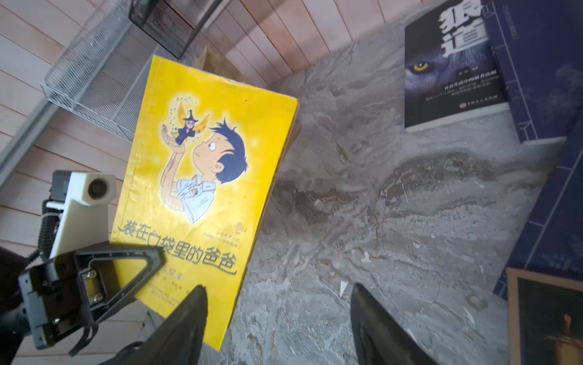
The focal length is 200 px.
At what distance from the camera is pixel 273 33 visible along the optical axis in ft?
1.872

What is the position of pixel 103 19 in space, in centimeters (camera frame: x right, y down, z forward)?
(-43.1, -36.6, 49.7)

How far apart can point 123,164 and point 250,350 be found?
57.6 cm

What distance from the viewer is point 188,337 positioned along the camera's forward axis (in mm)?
76

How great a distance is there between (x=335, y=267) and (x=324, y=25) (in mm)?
527

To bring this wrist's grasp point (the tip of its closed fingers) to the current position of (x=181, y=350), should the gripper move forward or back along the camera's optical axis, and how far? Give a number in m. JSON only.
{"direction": "back", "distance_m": 0.024}

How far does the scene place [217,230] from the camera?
176 mm

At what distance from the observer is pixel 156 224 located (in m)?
0.190

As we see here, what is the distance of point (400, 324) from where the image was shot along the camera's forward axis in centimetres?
22.1

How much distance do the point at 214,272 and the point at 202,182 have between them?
7.3cm

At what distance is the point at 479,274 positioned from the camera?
0.646 feet

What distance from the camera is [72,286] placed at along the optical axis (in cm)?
17.6

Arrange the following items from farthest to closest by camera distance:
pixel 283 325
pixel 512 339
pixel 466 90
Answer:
pixel 283 325
pixel 466 90
pixel 512 339

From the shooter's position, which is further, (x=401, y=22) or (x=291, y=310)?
(x=401, y=22)

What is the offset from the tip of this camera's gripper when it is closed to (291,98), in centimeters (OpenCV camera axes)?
(0.8, -11.0, 6.2)

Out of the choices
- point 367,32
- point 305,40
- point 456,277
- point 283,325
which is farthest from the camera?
point 305,40

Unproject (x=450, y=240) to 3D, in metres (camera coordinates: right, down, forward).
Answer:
(0.185, 0.061, 0.221)

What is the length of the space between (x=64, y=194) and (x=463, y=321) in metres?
0.396

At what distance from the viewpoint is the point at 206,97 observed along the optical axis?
0.580ft

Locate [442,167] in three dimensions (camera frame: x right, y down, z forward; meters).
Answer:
(0.202, -0.014, 0.254)

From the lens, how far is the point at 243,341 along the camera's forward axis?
353mm

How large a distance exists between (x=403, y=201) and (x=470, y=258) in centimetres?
8.5

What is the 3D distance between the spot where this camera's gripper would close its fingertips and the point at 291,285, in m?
0.264

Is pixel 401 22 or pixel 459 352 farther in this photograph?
pixel 401 22

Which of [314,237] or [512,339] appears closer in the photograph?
[512,339]

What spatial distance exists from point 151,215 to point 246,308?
27.4 cm

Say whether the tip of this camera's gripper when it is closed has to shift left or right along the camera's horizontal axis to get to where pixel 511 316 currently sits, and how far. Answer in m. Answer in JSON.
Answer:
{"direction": "right", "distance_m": 0.184}
